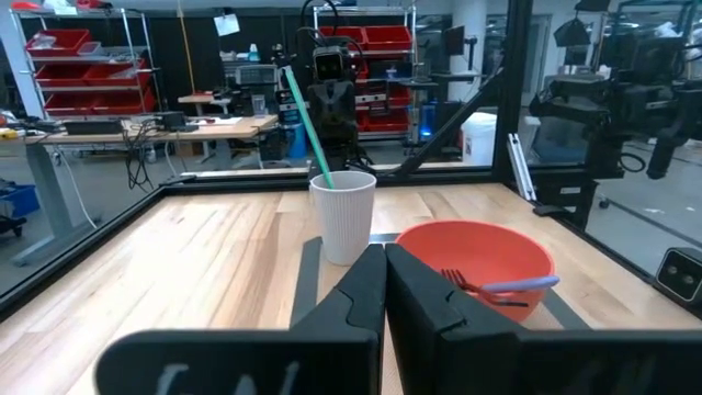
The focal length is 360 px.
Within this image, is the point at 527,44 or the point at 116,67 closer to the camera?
the point at 527,44

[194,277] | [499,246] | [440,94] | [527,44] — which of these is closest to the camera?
[499,246]

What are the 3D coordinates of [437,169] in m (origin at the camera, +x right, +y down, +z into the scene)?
(0.188, -0.070, 0.803)

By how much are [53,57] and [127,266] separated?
15.535ft

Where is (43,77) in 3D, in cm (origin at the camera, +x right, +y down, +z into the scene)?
(-338.7, -134.3, 383.3)

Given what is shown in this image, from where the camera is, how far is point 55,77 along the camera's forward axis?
12.732 ft

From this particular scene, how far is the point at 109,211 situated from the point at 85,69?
2142 millimetres

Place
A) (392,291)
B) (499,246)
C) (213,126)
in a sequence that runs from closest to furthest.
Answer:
(392,291), (499,246), (213,126)

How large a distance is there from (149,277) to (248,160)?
219.3cm

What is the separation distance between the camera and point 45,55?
12.451 ft

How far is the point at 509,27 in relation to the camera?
67.1cm

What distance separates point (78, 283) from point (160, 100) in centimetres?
446.2

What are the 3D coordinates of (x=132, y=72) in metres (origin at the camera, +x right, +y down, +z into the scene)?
(-2.458, -1.414, 3.900)

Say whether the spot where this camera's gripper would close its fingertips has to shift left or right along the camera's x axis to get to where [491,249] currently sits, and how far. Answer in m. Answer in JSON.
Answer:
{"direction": "right", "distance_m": 0.146}

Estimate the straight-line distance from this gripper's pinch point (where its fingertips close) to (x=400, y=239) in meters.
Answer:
0.27

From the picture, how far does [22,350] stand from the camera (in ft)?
1.08

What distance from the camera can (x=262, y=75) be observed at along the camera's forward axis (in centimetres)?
311.6

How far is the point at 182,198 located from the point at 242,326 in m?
0.46

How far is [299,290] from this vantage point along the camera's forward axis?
416 mm

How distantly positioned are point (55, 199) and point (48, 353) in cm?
279.1

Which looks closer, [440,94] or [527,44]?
[527,44]

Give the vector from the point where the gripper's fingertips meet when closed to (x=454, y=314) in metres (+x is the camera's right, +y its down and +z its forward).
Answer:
(0.008, 0.002, -0.045)

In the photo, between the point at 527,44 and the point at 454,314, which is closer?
the point at 454,314

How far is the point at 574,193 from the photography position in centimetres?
77.7

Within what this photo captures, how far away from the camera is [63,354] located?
1.063ft

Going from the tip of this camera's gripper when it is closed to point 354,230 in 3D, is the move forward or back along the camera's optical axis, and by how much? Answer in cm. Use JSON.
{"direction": "forward", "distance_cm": 33.6}

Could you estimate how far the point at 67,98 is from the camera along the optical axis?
391.4 cm
